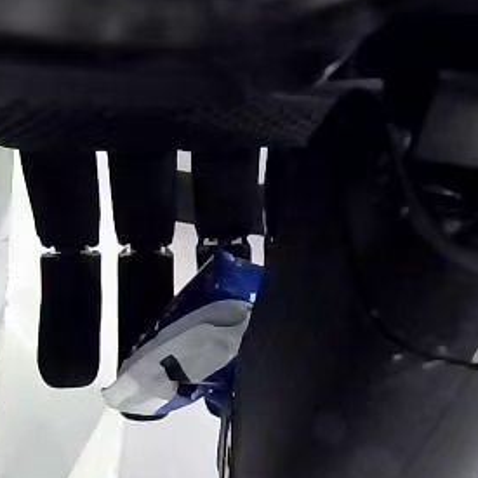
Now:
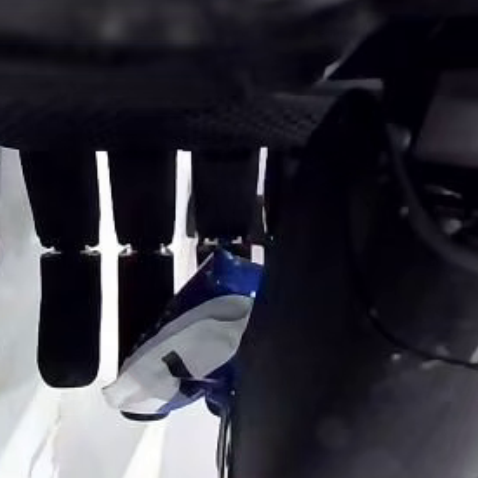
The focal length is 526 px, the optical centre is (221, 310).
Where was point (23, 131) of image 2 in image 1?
on the gripper
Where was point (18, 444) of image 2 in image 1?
out of view
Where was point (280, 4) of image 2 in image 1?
on the gripper
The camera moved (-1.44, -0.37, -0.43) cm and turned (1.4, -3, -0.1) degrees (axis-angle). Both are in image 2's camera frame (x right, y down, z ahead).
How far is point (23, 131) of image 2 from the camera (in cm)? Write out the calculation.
Match in image 1: it moves with the camera, so can't triangulate
Estimated depth: about 9.0 cm
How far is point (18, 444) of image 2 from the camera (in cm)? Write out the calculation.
Match in image 1: out of view, so can't triangulate
Estimated depth: about 20.0 cm
